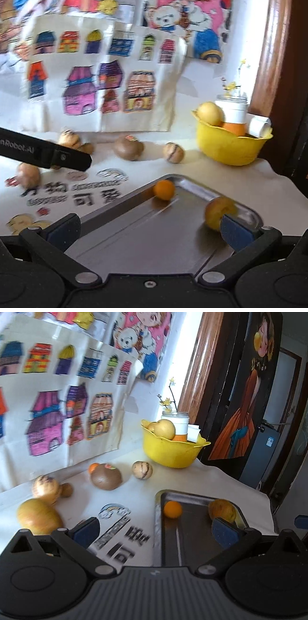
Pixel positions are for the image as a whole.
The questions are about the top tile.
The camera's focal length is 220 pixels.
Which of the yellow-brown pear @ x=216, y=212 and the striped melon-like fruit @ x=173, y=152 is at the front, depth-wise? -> The yellow-brown pear.
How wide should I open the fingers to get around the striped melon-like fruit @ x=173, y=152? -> 0.049 m.
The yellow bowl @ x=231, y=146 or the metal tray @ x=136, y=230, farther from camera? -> The yellow bowl.
